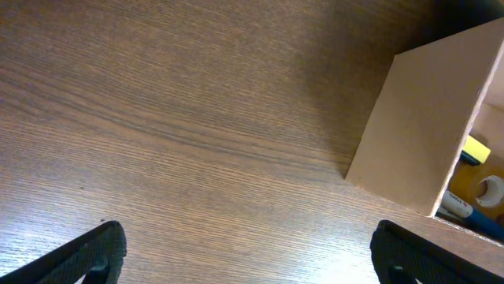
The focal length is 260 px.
**Question:** need to line the fingers up with the tape roll, which way, left or right?
**Answer:** Right

**Question:** How far to go forward till I'm level with the tape roll? Use inches. Roughly is fine.
**Answer:** Around 6 in

